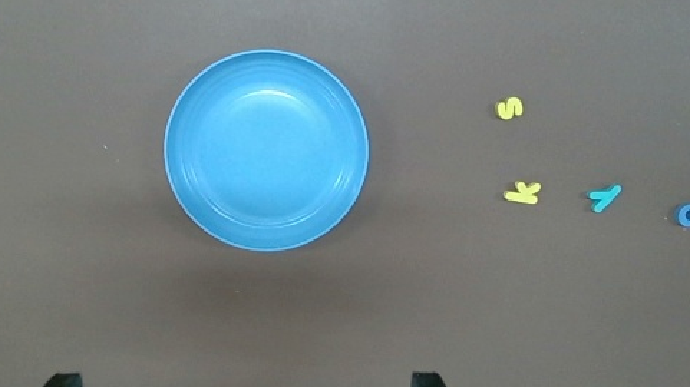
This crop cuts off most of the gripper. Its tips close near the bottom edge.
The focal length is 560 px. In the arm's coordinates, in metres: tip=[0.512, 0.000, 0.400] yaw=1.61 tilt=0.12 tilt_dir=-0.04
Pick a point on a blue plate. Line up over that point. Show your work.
Blue plate: at (266, 134)
Where the gripper would land: (277, 154)
Offset right in the picture ≈ -0.010 m
Offset up in the picture ≈ 0.020 m
Picture right, in the arm's axes = (cos(yaw), sin(yaw)) = (cos(1.61), sin(1.61)) = (-0.039, 0.999)
Picture up, in the arm's axes = (-sin(yaw), cos(yaw)) = (-0.999, -0.039)
Move = offset right × picture right + offset up × picture up = -0.010 × (-0.039, 0.999) + 0.020 × (-0.999, -0.039) = (-0.020, -0.011) m
Target = tip + move = (0.512, 0.000) + (-0.020, -0.011) = (0.492, -0.011) m
Distance to move = √((-0.020)² + (-0.011)²) = 0.023 m
Lined up already (within 0.02 m)? 0.023 ≥ 0.02, so no
